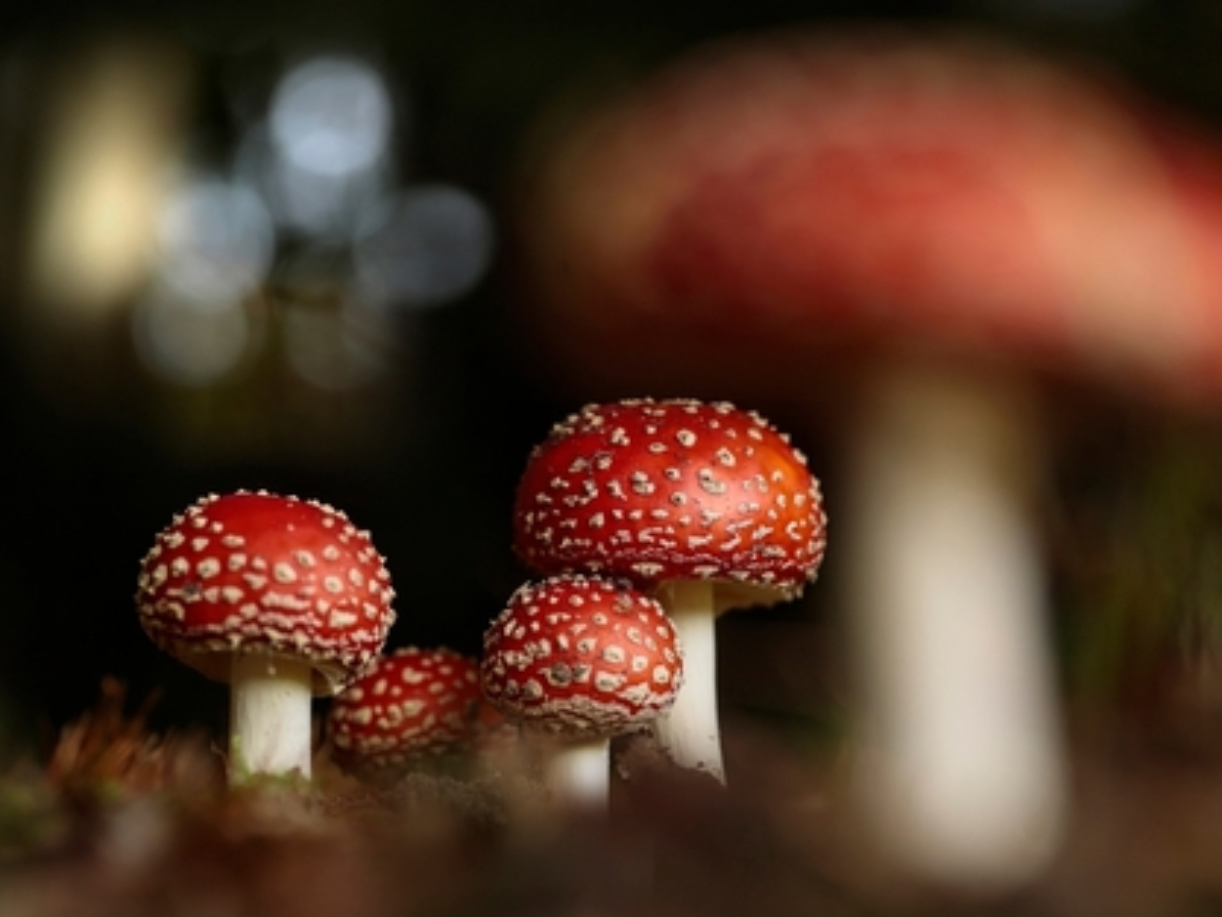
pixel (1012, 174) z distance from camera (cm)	34
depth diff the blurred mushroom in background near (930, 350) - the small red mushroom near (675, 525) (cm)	-13
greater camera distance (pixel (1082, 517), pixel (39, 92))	pixel (39, 92)
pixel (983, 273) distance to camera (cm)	33
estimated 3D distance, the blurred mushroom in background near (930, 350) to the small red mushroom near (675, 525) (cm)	13
